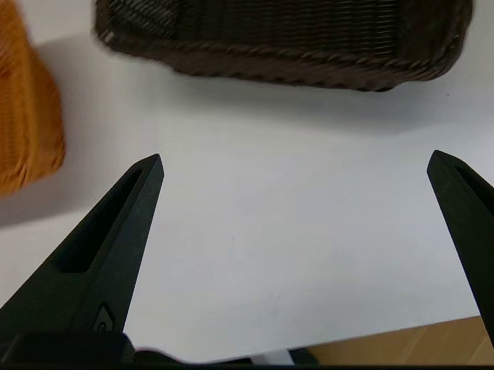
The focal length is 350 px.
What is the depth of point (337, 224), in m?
0.354
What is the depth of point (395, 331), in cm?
33.3
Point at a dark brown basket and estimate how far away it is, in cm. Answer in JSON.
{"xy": [347, 35], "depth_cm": 37.7}
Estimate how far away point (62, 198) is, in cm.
40.1
